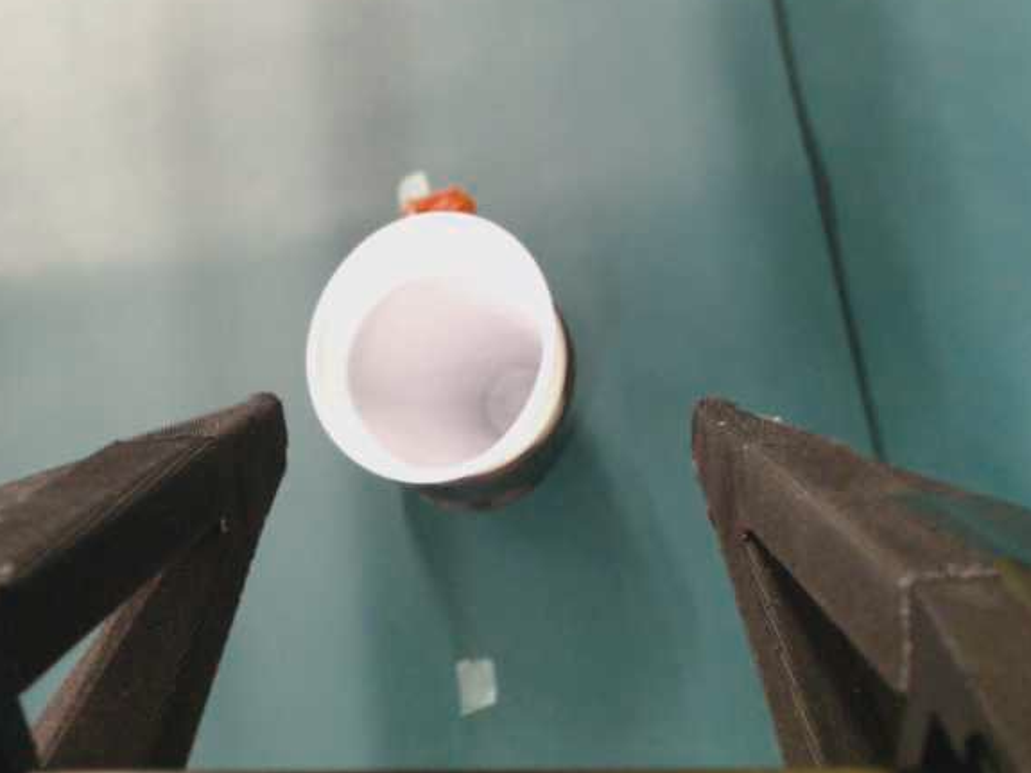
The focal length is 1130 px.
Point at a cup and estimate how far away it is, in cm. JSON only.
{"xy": [438, 359], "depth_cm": 37.9}
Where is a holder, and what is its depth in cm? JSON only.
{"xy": [506, 474], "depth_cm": 35.4}
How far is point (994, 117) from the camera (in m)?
0.44
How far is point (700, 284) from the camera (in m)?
0.42
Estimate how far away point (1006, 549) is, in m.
0.07
